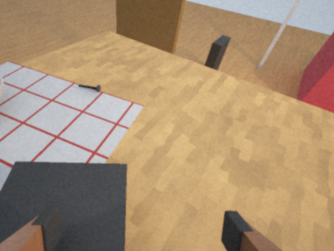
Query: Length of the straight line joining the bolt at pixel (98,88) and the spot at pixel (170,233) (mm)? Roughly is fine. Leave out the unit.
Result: 239
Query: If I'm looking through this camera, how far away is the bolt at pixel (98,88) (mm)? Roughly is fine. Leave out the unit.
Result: 301
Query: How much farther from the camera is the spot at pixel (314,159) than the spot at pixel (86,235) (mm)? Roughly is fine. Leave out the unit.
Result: 183
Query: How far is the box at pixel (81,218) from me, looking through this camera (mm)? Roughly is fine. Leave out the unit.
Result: 111
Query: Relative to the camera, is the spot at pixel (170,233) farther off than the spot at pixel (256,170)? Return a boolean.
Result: false
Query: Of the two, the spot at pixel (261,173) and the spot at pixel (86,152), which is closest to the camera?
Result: spot at pixel (86,152)
